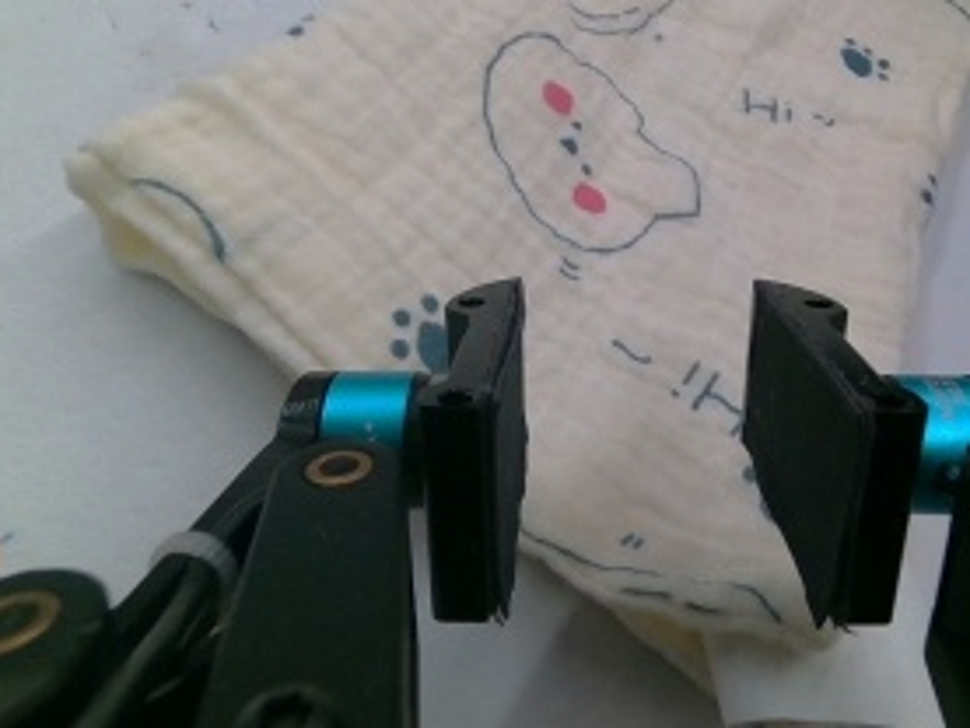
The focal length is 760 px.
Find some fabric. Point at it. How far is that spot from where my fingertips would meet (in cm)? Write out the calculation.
Where the fingertips would meet: pixel (629, 358), depth ~ 11.4 cm
Fabric: pixel (618, 106), depth ~ 18.2 cm
Ahead = object depth - fingertip depth = 18.2 - 11.4 = 6.8 cm
Right of the fingertips ~ 0.3 cm
Down from the fingertips ~ -5.6 cm
Total distance = sqrt(ahead**2 + right**2 + down**2) = sqrt(6.8**2 + 0.3**2 + (-5.6)**2) = 8.8 cm
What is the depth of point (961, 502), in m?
0.069
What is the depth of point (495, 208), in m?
0.151
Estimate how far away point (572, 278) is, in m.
0.151
